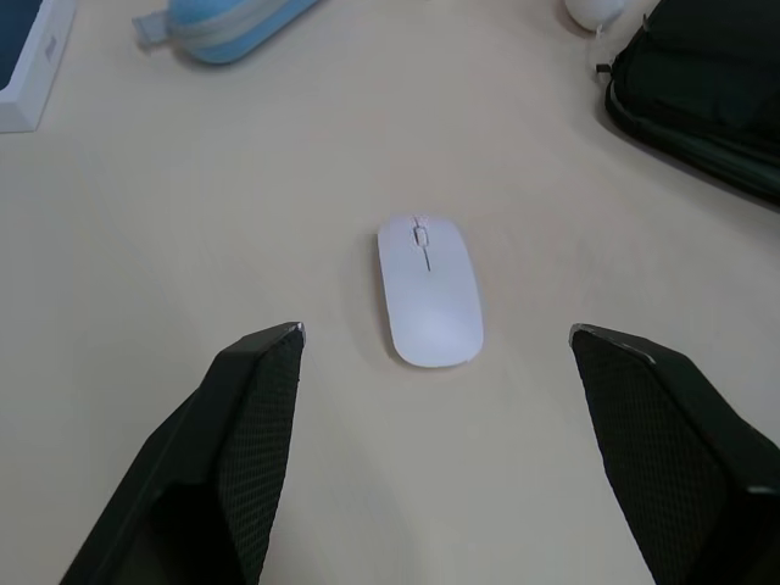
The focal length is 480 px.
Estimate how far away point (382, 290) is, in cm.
28.8
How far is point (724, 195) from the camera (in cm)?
35.2
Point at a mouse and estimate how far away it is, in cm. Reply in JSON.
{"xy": [427, 293], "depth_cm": 27.9}
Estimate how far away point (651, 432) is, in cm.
7.2
